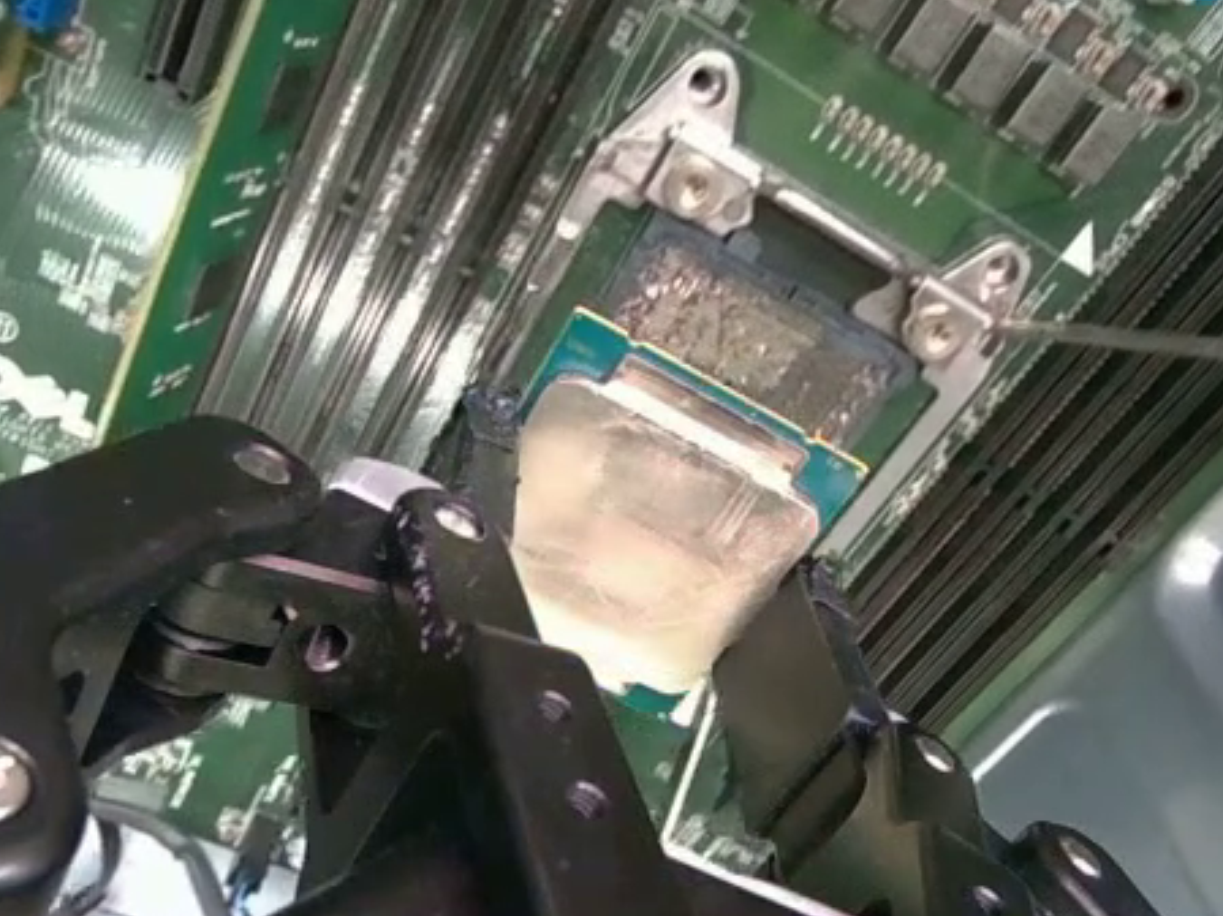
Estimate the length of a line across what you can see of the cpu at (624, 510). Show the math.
Actual size ≈ 4.1 cm
Edges: (517, 446), (766, 595)
Size in pixels = sqrt((766 - 517)^2 + (595 - 446)^2) = 290 px
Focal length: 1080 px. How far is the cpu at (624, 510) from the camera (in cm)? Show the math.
Depth = focal length * actual size / size in pixels = 1080 * 4.1 / 290 = 15.3 cm
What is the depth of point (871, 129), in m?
0.159
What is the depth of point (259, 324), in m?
0.174
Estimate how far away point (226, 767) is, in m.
0.235
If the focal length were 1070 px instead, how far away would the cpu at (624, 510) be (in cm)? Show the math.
Depth = focal length * actual size / size in pixels = 1070 * 4.1 / 290 = 15.1 cm
